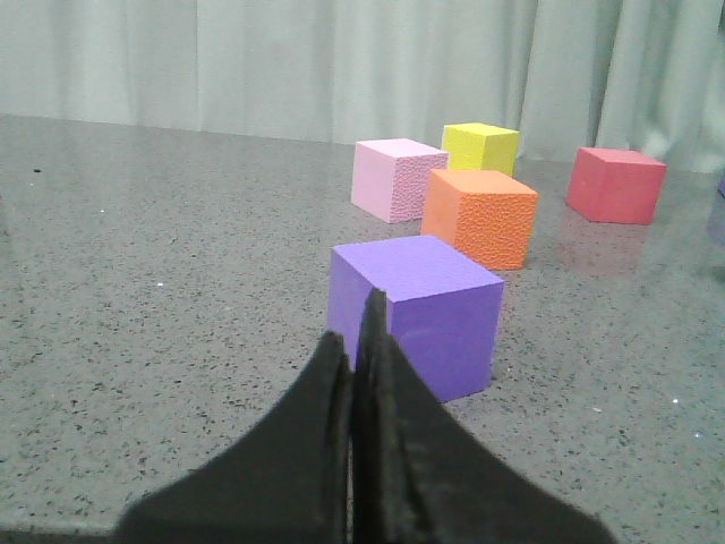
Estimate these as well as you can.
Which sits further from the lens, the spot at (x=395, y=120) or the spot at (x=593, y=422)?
the spot at (x=395, y=120)

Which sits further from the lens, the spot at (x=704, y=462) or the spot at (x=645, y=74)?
the spot at (x=645, y=74)

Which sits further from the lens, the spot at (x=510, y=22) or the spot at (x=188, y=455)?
the spot at (x=510, y=22)

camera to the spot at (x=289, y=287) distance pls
~357 millimeters

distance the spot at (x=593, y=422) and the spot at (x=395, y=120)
~577 millimeters

